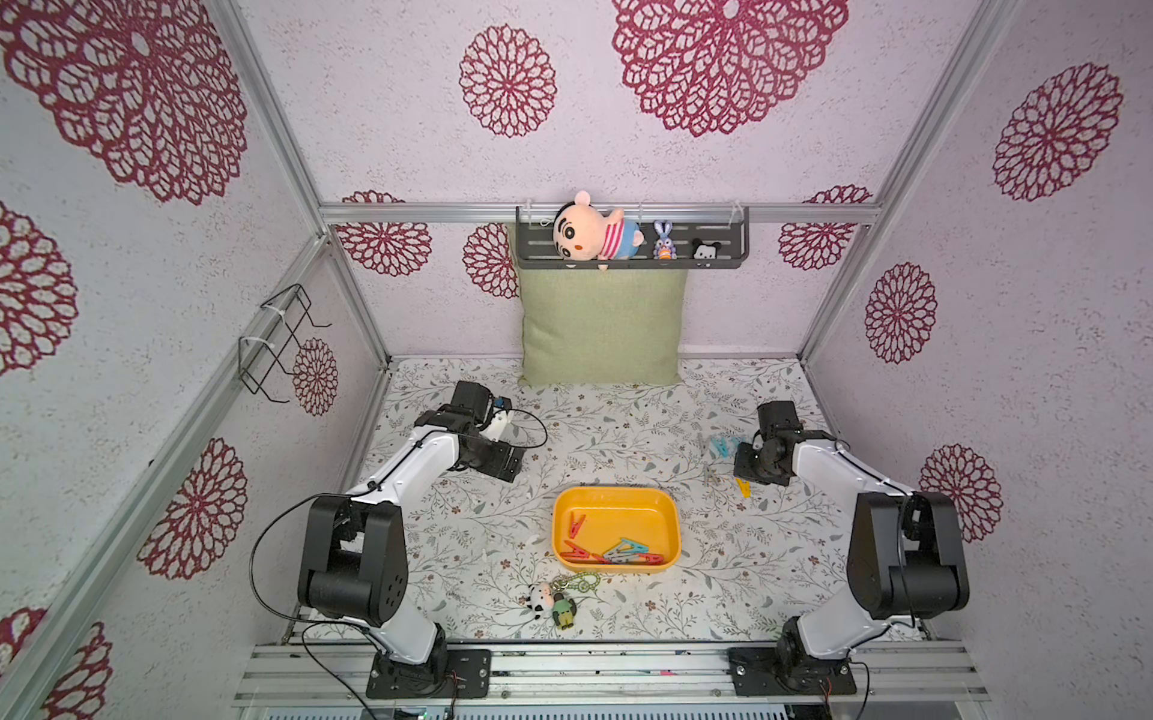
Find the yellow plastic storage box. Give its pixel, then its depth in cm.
(650, 516), 93.5 cm
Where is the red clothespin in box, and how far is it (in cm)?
(574, 526), 91.9 cm
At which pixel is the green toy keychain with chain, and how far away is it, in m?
(564, 607), 0.812 m
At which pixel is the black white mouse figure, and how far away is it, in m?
(701, 251), 0.936 m
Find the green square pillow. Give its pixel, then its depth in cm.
(581, 326), 102.5 cm
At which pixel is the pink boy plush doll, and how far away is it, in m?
(582, 232), 0.857 m
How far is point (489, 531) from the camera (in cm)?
92.2
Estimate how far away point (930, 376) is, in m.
0.863
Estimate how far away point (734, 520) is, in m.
0.938
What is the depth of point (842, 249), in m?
1.062
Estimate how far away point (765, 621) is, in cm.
81.4
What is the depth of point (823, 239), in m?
1.043
